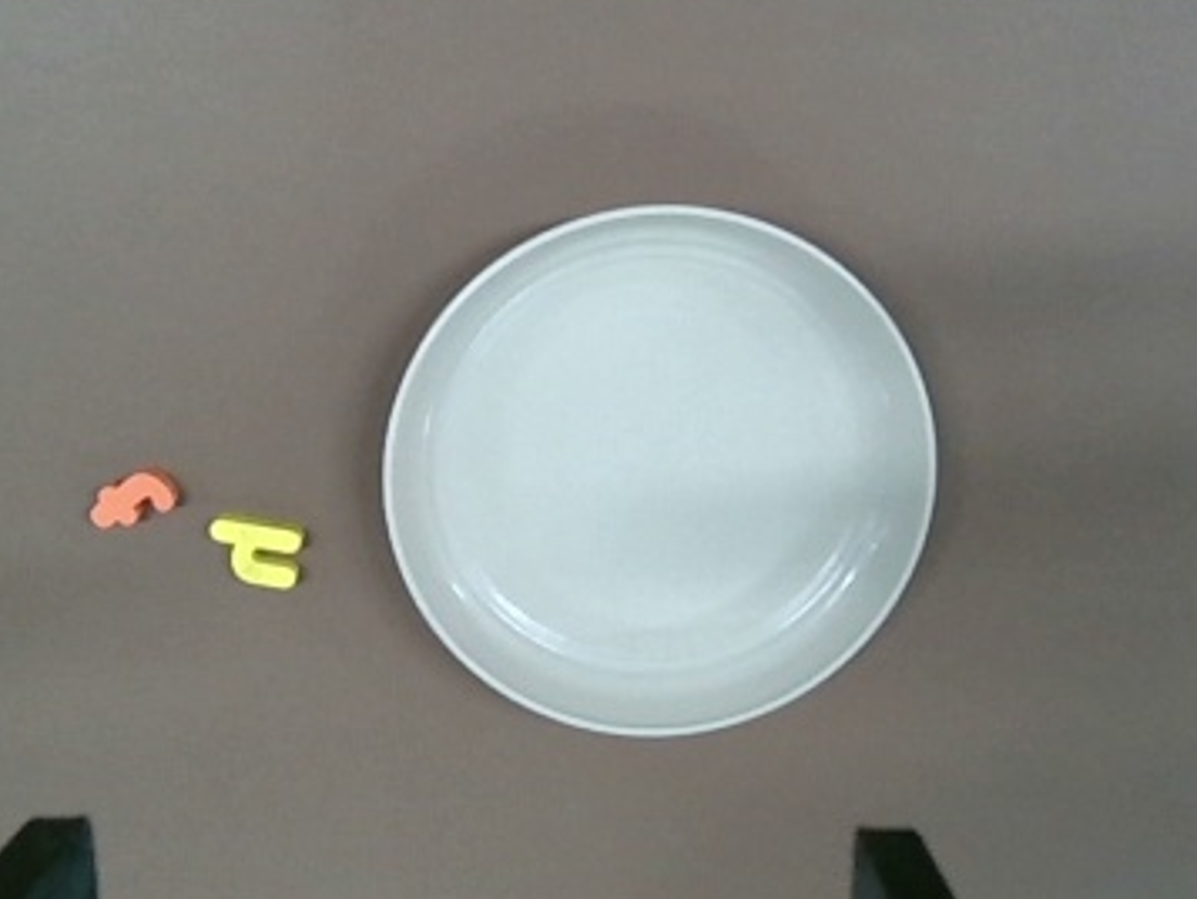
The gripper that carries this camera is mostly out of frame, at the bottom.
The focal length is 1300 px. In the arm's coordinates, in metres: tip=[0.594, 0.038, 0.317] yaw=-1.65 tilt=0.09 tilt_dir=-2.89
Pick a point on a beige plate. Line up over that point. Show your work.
Beige plate: pixel (662, 467)
Spot straight below the gripper: (506, 375)
Error right in the picture: about 0.057 m
Error up in the picture: about -0.036 m
Picture right, in the arm's axes = (cos(yaw), sin(yaw)) = (cos(-1.65), sin(-1.65)) = (-0.079, -0.997)
Picture up, in the arm's axes = (-sin(yaw), cos(yaw)) = (0.997, -0.079)
Move = error right * picture right + error up * picture up = 0.057 * (-0.079, -0.997) + (-0.036) * (0.997, -0.079) = (-0.040, -0.054) m
Goal = tip + move = (0.594, 0.038) + (-0.040, -0.054) = (0.554, -0.016) m
Distance to move = sqrt((-0.040)^2 + (-0.054)^2) = 0.067 m
Lined up already (within 0.02 m)? 0.067 >= 0.02, so no
